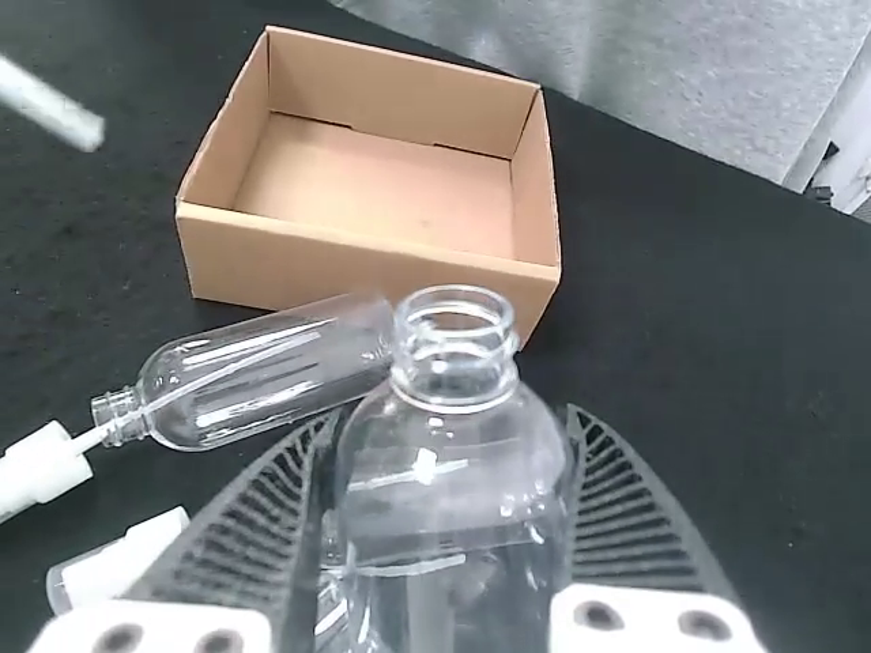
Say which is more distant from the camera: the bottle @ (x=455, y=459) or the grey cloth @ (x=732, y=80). That would be the grey cloth.
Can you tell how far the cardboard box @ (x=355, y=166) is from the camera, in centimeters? Estimated at 33.6 cm.
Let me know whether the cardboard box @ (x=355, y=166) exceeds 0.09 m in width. yes
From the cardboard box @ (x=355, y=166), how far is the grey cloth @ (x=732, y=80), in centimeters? Around 24.1 cm, point to point.
